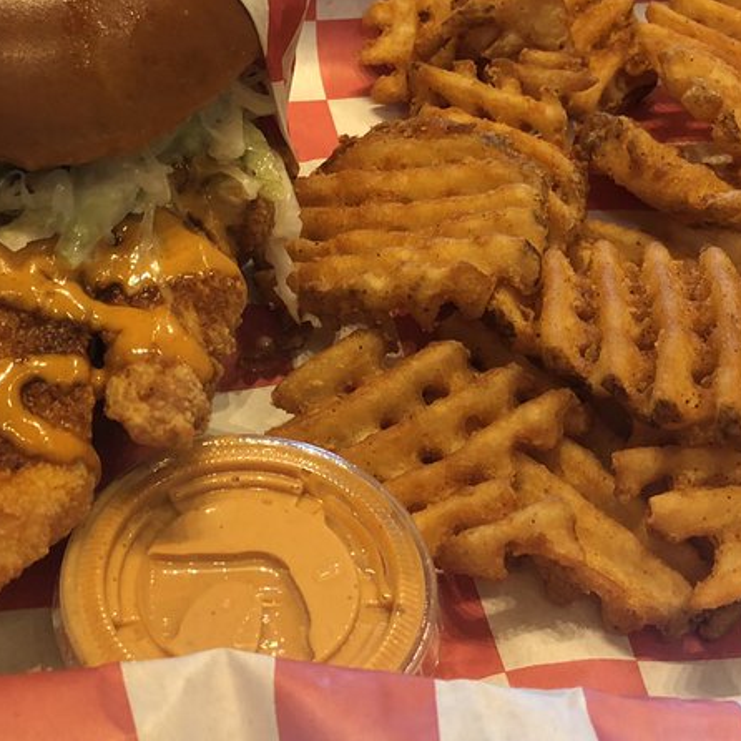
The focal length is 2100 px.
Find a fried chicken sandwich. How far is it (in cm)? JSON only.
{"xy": [17, 183], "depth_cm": 41.0}
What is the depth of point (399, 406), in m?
0.432
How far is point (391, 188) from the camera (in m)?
0.474
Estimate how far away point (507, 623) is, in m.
0.421
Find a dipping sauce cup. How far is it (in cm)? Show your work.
Pixel: (248, 562)
Endpoints: (63, 555), (431, 567)
Size in pixels = √((431 − 63)² + (567 − 555)²) = 368 px
Physical size ≈ 6.9 cm
Distance from the camera = focal length × physical size / size in pixels = 2100 × 6.9 / 368 = 39.4 cm
